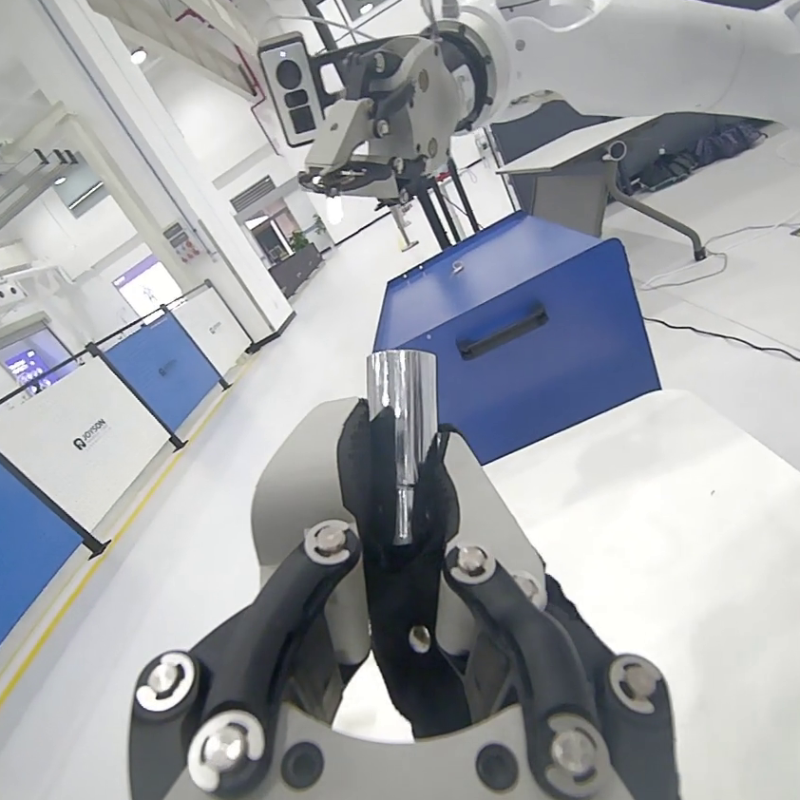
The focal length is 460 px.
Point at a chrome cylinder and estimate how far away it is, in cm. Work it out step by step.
Position in the image: (401, 431)
Endpoints: (400, 349), (406, 545)
Apparent size = √((406 − 400)² + (545 − 349)²) = 196 px
Physical size ≈ 5.2 cm
Depth = focal length × physical size ÷ apparent size = 460 × 5.2 ÷ 196 = 12.2 cm
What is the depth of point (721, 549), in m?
0.427
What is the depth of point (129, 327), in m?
4.425
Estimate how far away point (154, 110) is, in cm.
520.0
